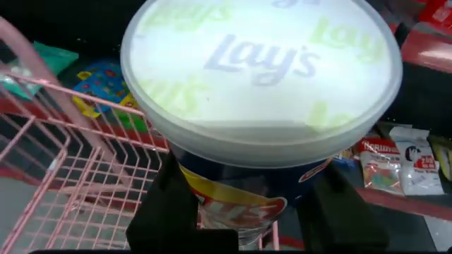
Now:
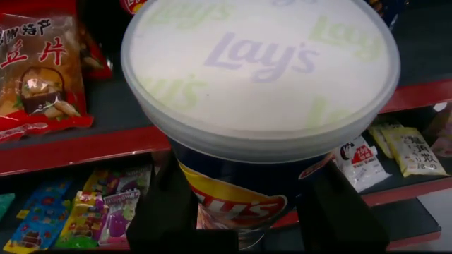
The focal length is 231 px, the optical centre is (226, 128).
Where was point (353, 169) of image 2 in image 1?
[413, 172]
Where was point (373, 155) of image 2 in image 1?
[436, 168]
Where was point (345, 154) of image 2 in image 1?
[409, 156]
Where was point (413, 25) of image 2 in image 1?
out of view
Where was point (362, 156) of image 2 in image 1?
[425, 165]
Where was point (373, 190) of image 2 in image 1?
[426, 199]
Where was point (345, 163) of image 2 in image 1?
[407, 163]
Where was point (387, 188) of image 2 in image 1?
[440, 203]
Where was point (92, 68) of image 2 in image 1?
out of view
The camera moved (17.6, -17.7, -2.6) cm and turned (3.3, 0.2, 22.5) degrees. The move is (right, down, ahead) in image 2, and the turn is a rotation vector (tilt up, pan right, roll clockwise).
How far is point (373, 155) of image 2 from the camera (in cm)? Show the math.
Match in image 1: (436, 168)
Lens distortion: small
With the camera's turn undone = (436, 168) rotated by (-3.3, -0.2, -22.5) degrees = (437, 98)
Shift in x = 437 − 373 = 64 px
Pixels from centre = 437 − 226 = 211 px
Depth = (focal length × move right − pixels from centre × move ahead) ÷ shift = (231 × 17.6 − 211 × (-2.6)) ÷ 64 = (4065.6 − (-548.6)) ÷ 64 = 4614.2 ÷ 64 = 72.1 cm
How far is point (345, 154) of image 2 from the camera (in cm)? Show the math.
Match in image 1: (409, 156)
Lens distortion: small
With the camera's turn undone = (409, 156) rotated by (-3.3, -0.2, -22.5) degrees = (407, 97)
Shift in x = 407 − 345 = 62 px
Pixels from centre = 407 − 226 = 181 px
Depth = (focal length × move right − pixels from centre × move ahead) ÷ shift = (231 × 17.6 − 181 × (-2.6)) ÷ 62 = (4065.6 − (-470.6)) ÷ 62 = 4536.2 ÷ 62 = 73.2 cm
